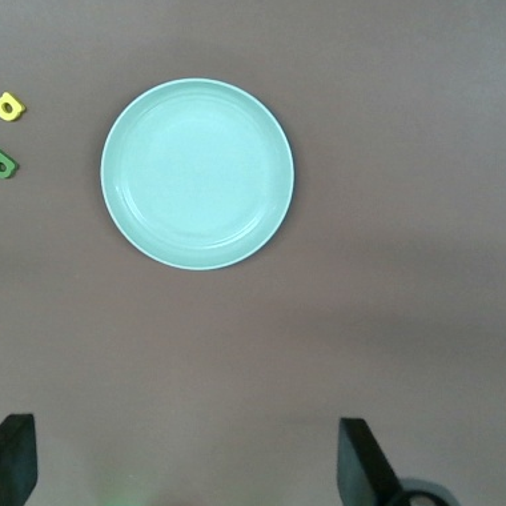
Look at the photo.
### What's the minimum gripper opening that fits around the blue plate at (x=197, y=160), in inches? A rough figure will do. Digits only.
8

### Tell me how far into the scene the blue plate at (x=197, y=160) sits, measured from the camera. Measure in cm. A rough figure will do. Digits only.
55

